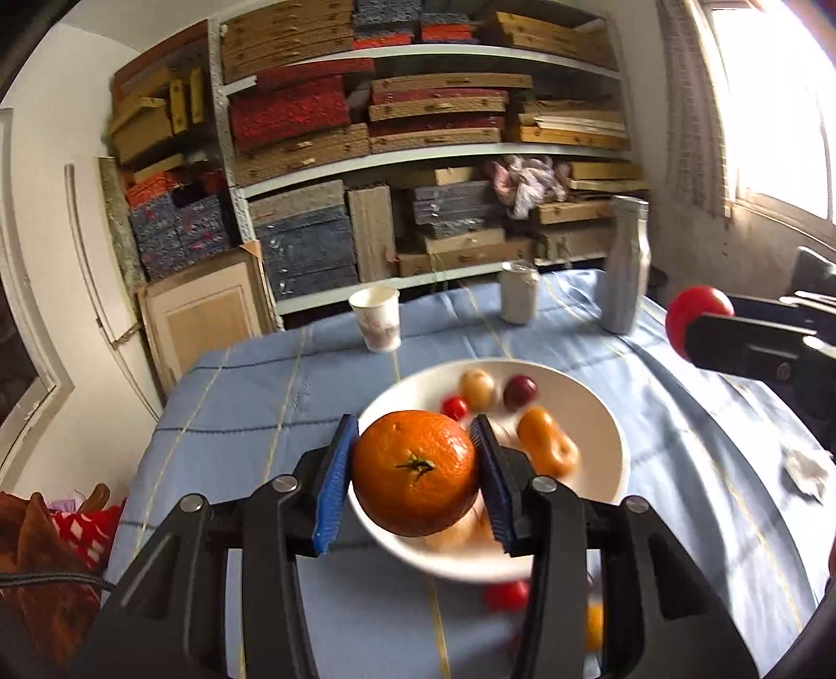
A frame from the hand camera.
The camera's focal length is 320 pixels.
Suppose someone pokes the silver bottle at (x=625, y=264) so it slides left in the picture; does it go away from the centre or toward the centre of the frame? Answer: toward the centre
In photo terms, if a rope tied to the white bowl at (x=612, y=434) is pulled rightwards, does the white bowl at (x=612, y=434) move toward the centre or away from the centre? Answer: away from the centre
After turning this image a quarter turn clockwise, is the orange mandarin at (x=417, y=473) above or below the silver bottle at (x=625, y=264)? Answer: above
